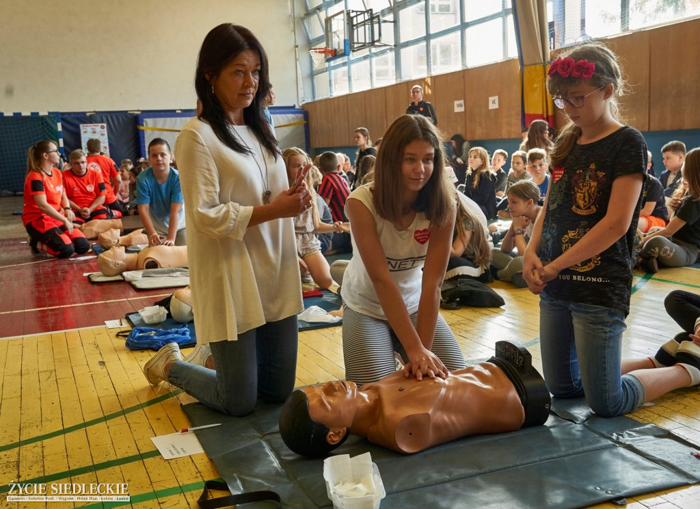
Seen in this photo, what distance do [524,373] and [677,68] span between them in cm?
760

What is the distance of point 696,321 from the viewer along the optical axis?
9.98ft

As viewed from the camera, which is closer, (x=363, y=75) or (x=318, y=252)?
(x=318, y=252)

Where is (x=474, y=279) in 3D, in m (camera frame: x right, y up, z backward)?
(1.04, -0.21, -5.26)

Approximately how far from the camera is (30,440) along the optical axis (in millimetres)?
2703

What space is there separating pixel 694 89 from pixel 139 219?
9.62 meters

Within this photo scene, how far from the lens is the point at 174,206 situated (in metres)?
6.05

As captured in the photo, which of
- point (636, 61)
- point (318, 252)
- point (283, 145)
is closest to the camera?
point (318, 252)

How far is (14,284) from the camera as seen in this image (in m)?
6.58

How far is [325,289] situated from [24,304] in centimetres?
268

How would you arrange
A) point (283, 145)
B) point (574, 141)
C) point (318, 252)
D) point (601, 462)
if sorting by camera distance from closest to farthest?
point (601, 462)
point (574, 141)
point (318, 252)
point (283, 145)

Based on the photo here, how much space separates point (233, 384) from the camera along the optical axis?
2.76 metres

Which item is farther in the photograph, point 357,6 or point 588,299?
point 357,6

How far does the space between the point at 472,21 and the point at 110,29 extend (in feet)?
34.5

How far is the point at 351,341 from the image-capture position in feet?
9.09

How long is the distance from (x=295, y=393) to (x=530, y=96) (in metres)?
9.29

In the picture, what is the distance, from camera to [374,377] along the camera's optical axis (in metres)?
2.66

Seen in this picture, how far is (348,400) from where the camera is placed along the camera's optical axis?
7.50 ft

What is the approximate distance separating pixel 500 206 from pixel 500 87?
186 inches

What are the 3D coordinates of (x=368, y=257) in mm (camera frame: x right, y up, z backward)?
(77, -13, -2645)

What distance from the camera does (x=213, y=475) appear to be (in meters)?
2.36

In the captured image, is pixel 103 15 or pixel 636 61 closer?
pixel 636 61

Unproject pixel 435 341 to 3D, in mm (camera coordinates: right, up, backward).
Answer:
(387, -393, -2820)
